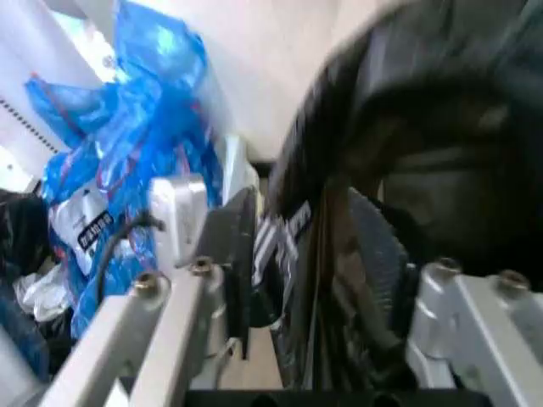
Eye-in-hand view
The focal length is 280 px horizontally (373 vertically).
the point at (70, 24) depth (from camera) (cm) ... 101.8
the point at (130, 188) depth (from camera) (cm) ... 57.7
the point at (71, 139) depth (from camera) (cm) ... 81.9
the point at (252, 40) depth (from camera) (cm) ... 54.3
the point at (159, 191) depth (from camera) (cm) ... 40.3
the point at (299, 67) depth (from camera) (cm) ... 54.2
